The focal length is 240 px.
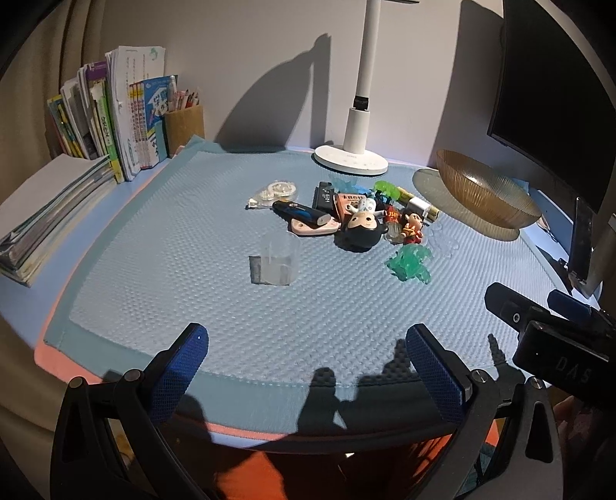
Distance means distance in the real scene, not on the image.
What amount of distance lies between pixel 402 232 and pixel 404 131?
38.3cm

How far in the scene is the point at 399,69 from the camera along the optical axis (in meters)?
0.385

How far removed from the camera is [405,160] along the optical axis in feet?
1.796

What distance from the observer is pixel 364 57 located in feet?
1.104

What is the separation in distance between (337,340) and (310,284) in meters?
0.061

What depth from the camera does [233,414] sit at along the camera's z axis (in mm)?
125

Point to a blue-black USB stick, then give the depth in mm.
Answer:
[302,212], 269 mm

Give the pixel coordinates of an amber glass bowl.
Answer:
[483,194]

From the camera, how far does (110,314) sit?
16.2 centimetres

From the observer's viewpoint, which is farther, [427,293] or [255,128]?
[255,128]

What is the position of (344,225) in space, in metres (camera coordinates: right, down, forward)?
(0.047, -0.037, 0.277)

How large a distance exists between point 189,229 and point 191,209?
4.6 centimetres

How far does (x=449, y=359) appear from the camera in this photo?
0.073 m

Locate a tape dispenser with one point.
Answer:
(275, 191)

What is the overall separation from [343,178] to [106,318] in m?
0.403

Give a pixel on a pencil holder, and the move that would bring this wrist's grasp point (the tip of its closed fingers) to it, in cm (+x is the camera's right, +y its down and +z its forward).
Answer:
(184, 125), offset (-26.8, -32.7, 28.6)

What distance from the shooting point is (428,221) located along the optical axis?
1.059ft

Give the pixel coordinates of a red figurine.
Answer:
[412,228]

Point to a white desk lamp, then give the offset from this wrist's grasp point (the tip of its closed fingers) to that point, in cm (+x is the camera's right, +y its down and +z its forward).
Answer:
(352,157), offset (9.7, -23.5, 31.4)

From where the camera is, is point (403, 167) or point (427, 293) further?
point (403, 167)

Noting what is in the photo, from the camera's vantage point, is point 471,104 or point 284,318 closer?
point 284,318

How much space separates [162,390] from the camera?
6.2 centimetres

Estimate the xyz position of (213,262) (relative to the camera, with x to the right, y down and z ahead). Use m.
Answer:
(-0.092, 0.006, 0.226)
